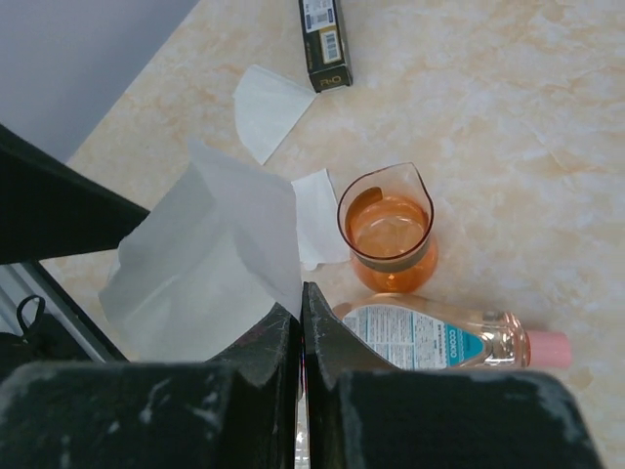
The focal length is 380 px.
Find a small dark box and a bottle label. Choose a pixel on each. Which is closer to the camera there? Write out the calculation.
Small dark box: at (322, 15), depth ~ 46.8 cm
Bottle label: at (408, 337), depth ~ 33.0 cm
Depths: 33.0 < 46.8
Closer to the camera: bottle label
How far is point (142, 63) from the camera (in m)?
0.633
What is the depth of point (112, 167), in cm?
54.1
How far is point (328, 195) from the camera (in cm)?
44.3
